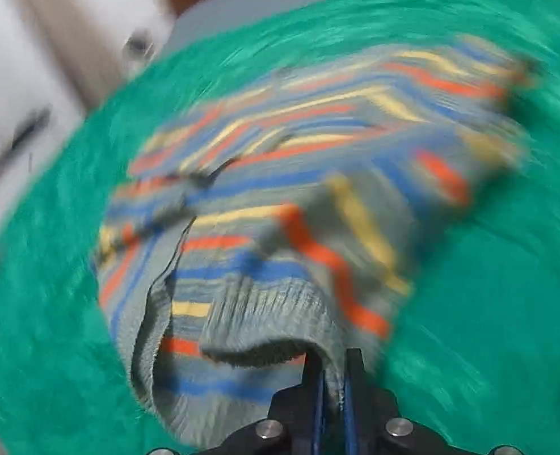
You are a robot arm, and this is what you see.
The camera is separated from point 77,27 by 1978 mm.
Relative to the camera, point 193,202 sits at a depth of 270 mm.
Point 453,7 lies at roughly 505 mm from the camera.
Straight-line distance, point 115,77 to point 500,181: 2653 mm.
